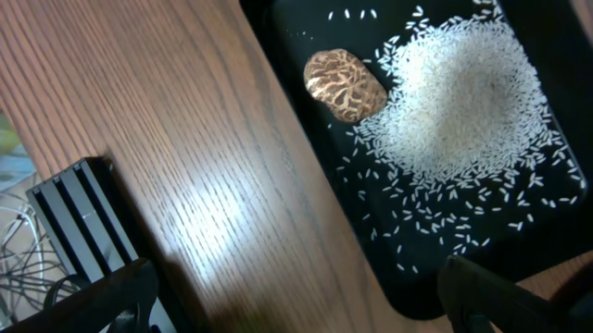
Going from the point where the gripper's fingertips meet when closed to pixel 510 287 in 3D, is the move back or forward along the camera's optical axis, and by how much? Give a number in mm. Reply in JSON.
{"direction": "back", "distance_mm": 26}

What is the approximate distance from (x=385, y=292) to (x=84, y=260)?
0.236 metres

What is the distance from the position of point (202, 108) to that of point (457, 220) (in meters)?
0.224

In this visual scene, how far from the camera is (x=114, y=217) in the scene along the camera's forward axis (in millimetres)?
239

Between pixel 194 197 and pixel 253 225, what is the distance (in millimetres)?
55

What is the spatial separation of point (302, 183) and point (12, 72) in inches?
10.59

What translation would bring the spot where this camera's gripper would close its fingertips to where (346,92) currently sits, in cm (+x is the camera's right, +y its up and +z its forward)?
(3.5, 8.6, 11.9)

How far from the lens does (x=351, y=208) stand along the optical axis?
24.0cm

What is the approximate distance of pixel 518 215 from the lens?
233mm

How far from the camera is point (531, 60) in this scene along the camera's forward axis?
0.224m

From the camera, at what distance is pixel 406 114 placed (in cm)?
23.3

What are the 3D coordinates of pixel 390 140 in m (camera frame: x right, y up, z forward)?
(0.072, 0.021, 0.235)

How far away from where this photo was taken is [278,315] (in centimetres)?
25.3

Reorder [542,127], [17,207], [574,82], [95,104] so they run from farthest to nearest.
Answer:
[17,207]
[95,104]
[542,127]
[574,82]

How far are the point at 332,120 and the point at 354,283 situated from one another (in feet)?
0.441

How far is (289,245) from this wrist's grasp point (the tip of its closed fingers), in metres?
0.158

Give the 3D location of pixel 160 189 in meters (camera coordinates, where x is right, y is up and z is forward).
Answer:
(-0.117, -0.019, 0.255)

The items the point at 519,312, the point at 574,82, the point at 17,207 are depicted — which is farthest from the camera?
the point at 17,207

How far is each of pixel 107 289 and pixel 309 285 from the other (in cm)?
19.9

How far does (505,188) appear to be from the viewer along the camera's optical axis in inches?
9.14

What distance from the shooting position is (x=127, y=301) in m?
0.079

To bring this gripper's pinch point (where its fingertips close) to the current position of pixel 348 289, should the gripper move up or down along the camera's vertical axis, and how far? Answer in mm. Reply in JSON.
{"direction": "down", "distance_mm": 67}

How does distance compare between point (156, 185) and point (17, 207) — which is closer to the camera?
point (156, 185)

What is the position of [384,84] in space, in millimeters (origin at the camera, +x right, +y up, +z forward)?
(66, 64, 233)

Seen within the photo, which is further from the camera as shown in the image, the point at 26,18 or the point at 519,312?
the point at 26,18

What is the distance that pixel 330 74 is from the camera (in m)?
0.215
